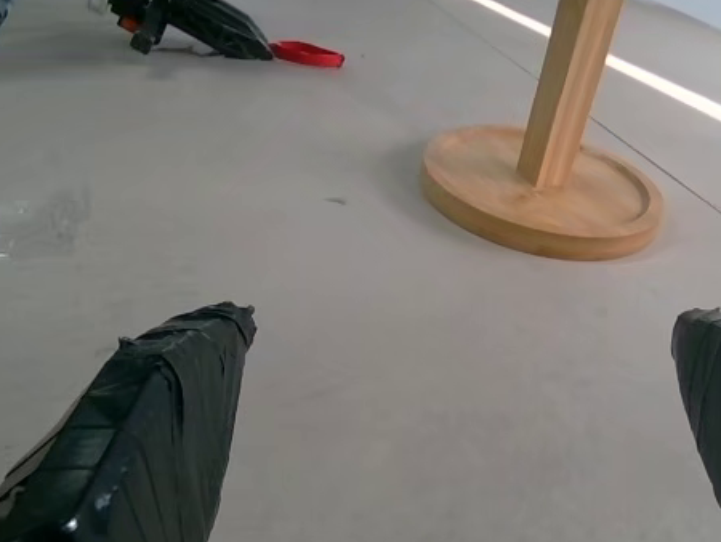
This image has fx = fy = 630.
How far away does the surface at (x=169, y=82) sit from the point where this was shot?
413 mm.
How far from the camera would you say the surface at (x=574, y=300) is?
259 mm.
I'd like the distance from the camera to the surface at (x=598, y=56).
282 mm.
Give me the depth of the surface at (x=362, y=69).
475 mm.
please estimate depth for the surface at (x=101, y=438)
63 mm.
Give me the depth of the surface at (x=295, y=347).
221 mm.
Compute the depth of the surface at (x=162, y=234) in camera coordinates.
270 mm.
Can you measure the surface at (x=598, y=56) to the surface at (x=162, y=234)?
209 mm.
